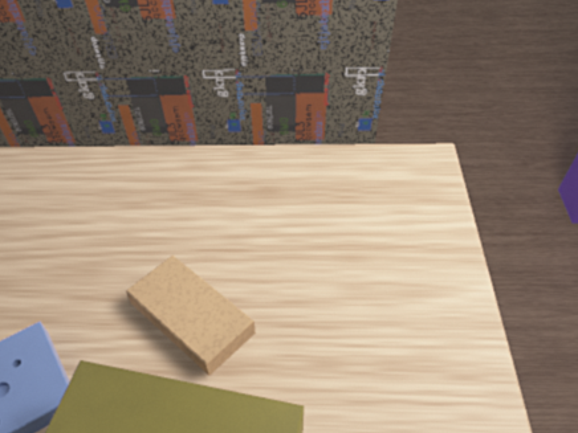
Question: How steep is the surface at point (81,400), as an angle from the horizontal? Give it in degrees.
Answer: 0 degrees

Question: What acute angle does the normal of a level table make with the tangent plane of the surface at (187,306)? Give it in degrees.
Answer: 90 degrees

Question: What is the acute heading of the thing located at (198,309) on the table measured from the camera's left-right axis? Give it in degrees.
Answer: 42 degrees

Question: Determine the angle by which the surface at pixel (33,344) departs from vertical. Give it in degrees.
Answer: 90 degrees

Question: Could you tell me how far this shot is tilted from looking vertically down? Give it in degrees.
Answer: 43 degrees

